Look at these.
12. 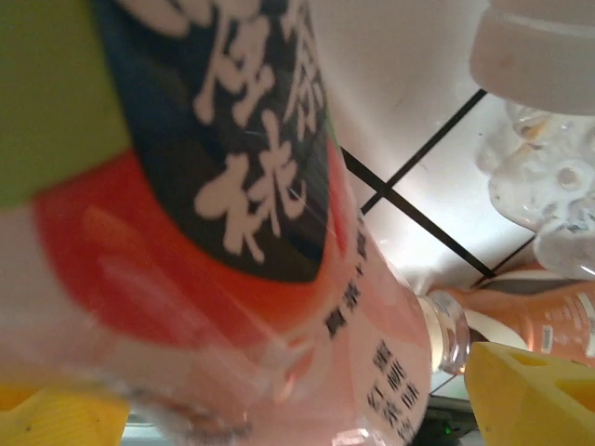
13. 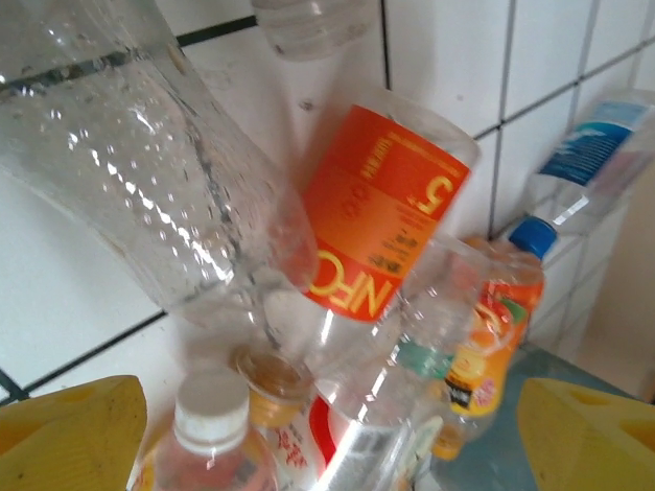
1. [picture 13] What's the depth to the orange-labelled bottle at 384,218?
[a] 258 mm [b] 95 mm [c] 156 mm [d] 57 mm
c
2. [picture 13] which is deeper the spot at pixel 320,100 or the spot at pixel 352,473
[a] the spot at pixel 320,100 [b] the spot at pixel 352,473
b
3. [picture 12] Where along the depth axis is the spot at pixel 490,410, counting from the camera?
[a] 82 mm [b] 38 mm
a
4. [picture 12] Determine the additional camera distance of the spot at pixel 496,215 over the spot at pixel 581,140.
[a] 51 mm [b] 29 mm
a
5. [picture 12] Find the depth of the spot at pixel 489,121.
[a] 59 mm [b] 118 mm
b
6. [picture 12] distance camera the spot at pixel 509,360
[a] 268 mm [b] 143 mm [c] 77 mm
c
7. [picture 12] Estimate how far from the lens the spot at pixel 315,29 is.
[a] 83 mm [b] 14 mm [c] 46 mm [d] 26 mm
a
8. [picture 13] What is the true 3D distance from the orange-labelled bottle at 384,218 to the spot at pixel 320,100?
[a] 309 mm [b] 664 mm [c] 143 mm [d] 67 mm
d
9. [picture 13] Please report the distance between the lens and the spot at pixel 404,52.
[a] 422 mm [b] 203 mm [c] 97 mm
b
